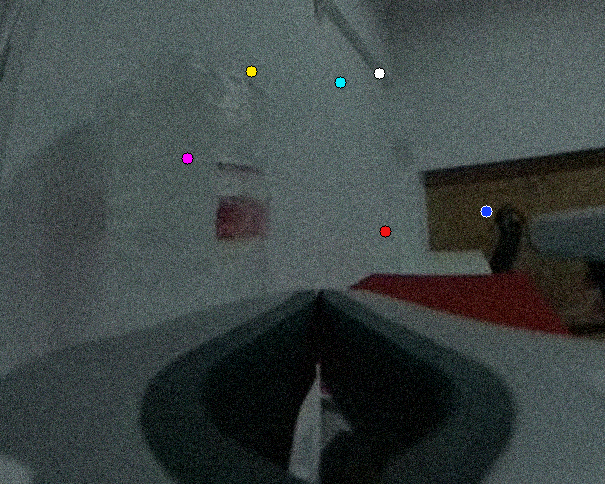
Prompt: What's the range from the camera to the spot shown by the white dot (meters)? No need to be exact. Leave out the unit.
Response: 1.9

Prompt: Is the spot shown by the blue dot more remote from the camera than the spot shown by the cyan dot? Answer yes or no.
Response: Yes

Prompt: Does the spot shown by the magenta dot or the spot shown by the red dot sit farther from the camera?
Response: spot shown by the red dot

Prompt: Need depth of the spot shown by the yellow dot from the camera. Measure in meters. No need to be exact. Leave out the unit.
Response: 0.8

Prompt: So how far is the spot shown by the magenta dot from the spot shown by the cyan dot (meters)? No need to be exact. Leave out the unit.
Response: 1.3

